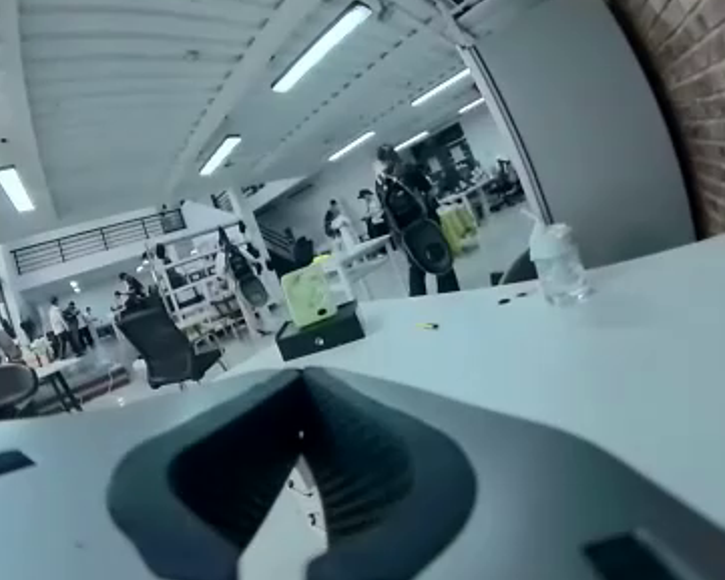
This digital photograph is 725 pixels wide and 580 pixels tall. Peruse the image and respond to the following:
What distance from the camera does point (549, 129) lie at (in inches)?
35.90

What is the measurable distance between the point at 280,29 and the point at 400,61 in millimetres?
2285

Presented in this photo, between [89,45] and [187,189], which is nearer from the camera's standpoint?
[89,45]

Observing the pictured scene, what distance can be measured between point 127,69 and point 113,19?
1.944 feet

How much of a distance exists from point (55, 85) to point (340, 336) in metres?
2.812

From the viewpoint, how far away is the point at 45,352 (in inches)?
77.93

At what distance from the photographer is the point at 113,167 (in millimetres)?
2923

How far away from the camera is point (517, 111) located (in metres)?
0.940

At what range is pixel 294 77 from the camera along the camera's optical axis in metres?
2.287

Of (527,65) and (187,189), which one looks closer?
(527,65)

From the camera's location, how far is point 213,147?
11.370 ft

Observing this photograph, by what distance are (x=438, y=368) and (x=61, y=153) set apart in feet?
12.953

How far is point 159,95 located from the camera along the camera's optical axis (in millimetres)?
2099

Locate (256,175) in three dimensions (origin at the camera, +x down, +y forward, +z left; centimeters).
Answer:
(-167.1, 407.2, 156.7)

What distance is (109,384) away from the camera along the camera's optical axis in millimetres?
3404

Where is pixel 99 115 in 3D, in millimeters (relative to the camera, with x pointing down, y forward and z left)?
(-1558, 1885, 2496)

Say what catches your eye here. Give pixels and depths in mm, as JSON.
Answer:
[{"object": "knife", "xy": [428, 326], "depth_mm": 788}]

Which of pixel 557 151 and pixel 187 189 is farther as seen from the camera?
pixel 187 189
